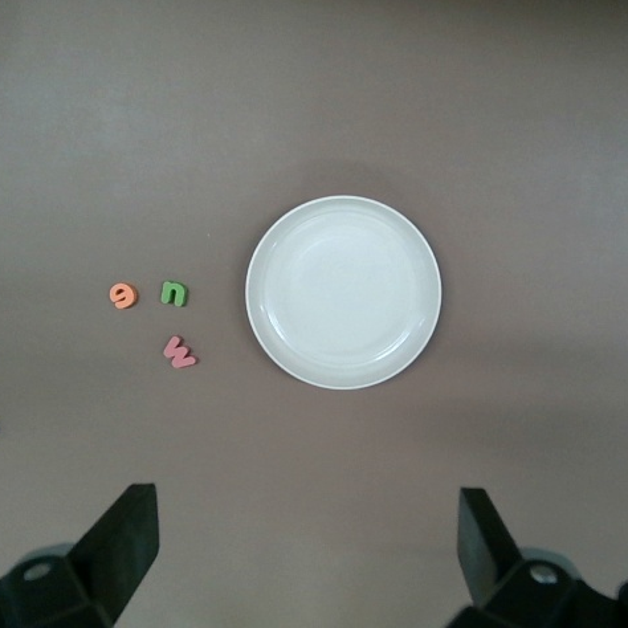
Sideways move to line up with the beige plate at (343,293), please. (Unit: cm)
=> right: 1.2 centimetres
How much does the wrist need to advance for the fingertips to be even with the beige plate? (Unit: cm)
=> around 38.1 centimetres
Does the robot need to move its hand up or down, as its camera sees things, to point at the beige plate?
=> up
